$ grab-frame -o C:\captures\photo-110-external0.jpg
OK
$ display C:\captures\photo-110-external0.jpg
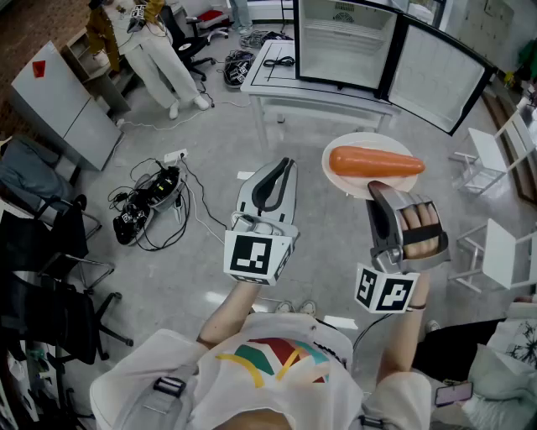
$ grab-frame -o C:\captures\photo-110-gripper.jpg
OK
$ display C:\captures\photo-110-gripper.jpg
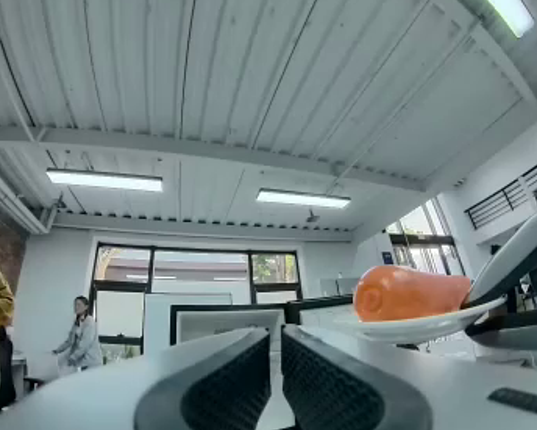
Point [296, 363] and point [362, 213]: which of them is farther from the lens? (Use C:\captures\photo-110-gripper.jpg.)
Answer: point [362, 213]
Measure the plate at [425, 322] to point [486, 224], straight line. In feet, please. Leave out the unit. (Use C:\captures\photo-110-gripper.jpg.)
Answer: 29.2
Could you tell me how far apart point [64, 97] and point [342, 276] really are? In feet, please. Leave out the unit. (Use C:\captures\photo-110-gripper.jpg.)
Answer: 15.6
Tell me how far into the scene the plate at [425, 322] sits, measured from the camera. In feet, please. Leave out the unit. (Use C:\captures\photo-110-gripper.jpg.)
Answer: 0.3
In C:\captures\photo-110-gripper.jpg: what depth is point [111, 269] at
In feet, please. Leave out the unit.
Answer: 10.7
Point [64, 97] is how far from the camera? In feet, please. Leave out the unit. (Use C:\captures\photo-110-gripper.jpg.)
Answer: 4.9
